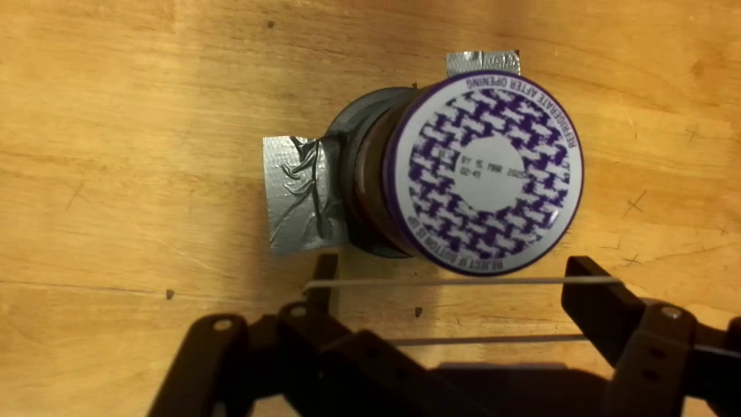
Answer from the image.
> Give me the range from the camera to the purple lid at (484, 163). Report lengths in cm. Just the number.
13
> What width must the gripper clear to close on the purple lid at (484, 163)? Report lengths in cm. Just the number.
7
